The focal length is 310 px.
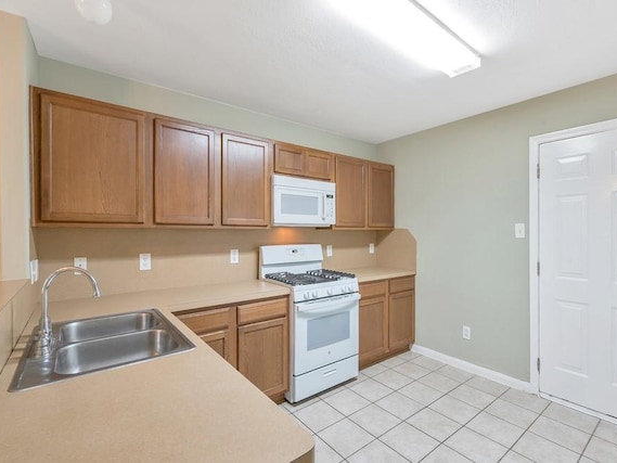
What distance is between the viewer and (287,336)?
2.44 meters

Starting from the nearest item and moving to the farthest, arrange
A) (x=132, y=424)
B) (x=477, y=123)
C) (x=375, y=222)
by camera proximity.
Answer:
(x=132, y=424), (x=477, y=123), (x=375, y=222)

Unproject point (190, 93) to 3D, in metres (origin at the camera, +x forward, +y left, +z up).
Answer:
(2.56, 0.94, 1.10)

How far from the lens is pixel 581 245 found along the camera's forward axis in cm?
227

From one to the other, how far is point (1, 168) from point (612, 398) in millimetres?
3967

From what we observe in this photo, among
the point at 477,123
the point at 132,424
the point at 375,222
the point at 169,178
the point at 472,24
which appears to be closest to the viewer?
the point at 132,424

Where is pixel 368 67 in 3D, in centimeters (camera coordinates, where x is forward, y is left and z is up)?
(208, -40, 109)

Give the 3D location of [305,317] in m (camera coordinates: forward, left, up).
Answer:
(2.45, 0.02, -0.67)

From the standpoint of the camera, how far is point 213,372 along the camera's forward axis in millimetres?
1063

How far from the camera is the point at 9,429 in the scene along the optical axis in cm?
78

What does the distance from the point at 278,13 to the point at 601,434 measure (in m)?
3.23

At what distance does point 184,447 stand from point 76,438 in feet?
0.88

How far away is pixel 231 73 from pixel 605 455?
3.38 meters

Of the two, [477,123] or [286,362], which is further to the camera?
[477,123]

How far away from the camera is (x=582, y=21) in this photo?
62.0 inches

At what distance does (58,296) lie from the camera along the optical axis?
209 centimetres

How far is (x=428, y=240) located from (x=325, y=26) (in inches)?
93.0

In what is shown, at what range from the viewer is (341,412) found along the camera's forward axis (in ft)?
7.58

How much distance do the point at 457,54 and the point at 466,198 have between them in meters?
1.51

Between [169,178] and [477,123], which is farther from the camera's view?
[477,123]

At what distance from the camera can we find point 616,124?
2.09 m

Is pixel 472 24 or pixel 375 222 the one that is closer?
pixel 472 24

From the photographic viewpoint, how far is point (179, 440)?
715mm
